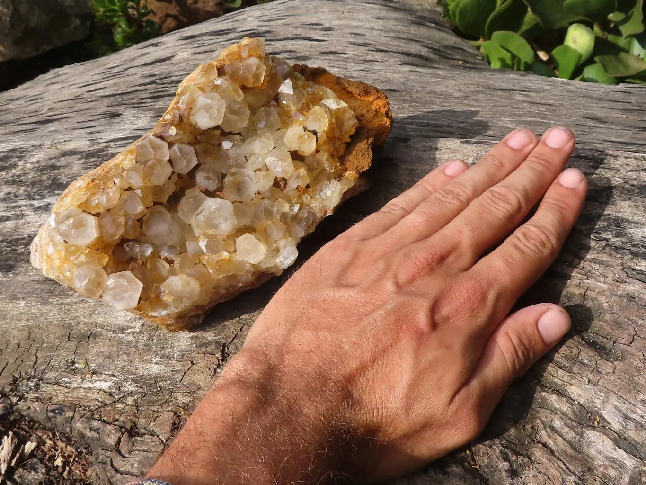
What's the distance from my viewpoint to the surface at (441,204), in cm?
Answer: 37.8 centimeters
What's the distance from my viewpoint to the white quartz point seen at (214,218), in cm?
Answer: 35.9 centimeters
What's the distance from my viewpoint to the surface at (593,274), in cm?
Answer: 35.7 centimeters
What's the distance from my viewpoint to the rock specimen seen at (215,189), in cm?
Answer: 37.8 centimeters
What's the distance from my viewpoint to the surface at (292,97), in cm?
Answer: 38.5 centimeters
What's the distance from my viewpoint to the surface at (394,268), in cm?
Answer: 35.3 centimeters
